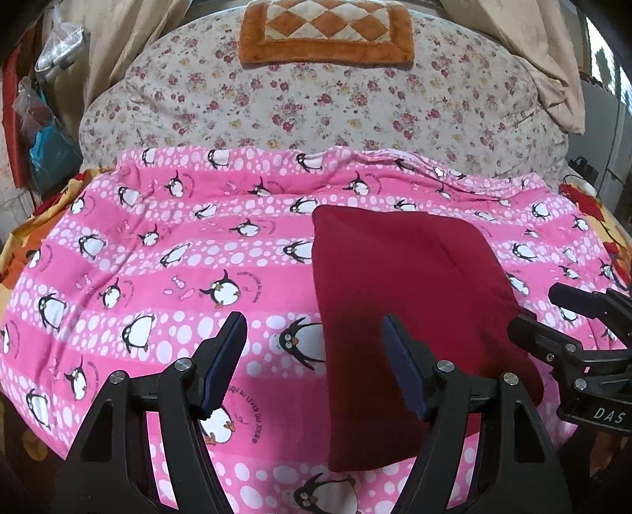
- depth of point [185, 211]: 0.43 m
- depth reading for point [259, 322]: 0.23 m
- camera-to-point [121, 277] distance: 0.29 m
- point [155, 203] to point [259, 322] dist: 0.36 m
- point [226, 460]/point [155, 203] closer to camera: Point [226, 460]
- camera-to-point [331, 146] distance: 0.46 m
